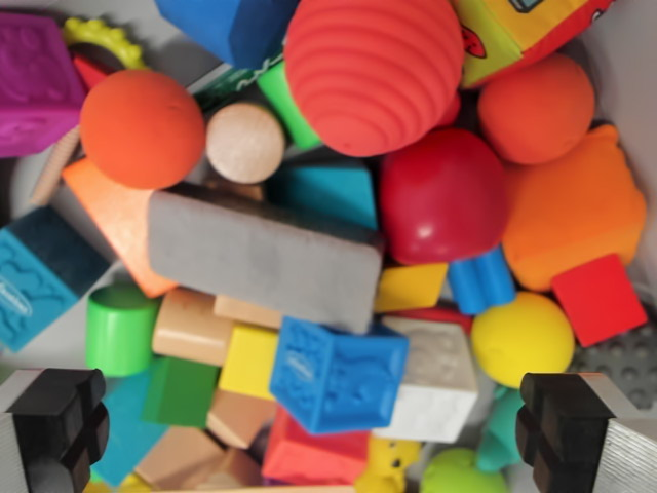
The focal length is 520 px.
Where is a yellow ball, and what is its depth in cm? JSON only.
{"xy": [524, 336], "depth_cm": 31.8}
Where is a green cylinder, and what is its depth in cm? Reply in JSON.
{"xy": [121, 315], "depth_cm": 31.2}
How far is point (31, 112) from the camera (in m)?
0.251
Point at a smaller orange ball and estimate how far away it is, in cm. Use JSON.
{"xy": [142, 125], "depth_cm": 24.4}
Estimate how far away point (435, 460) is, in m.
0.380
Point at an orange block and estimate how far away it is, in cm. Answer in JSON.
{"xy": [578, 204], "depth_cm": 29.5}
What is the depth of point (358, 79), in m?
0.207
